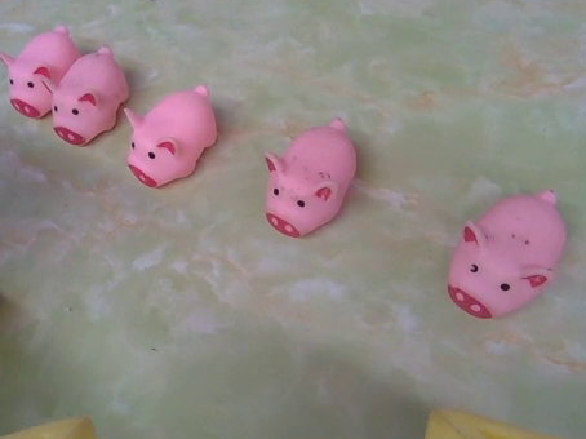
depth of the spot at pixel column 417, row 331 0.189 m
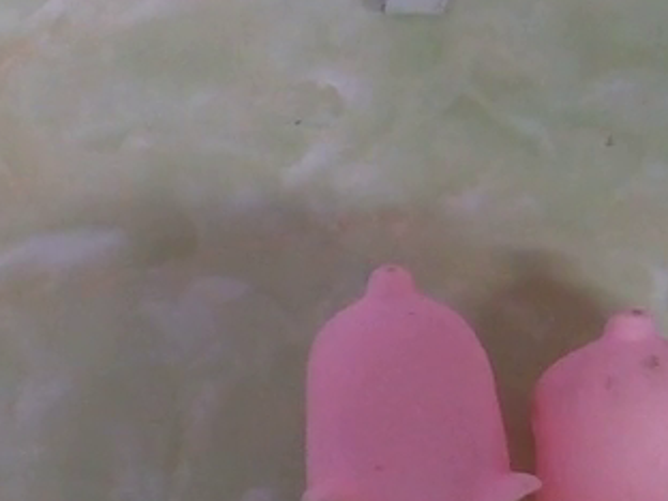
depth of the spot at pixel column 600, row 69 0.167 m
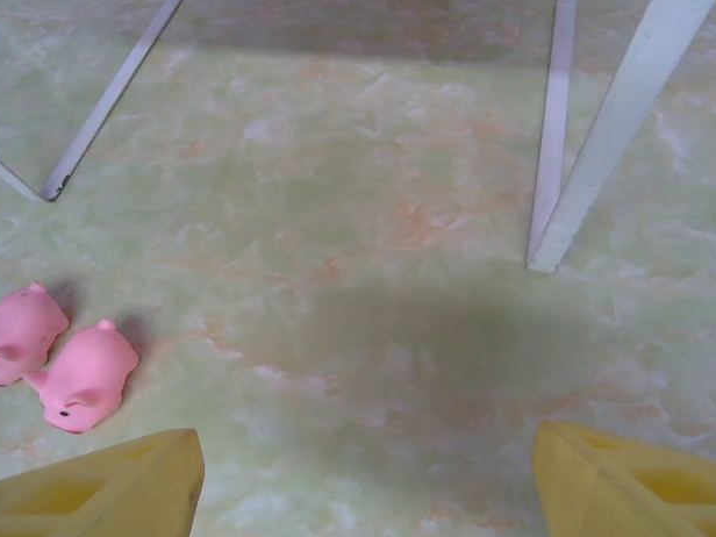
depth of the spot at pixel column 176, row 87 0.302 m
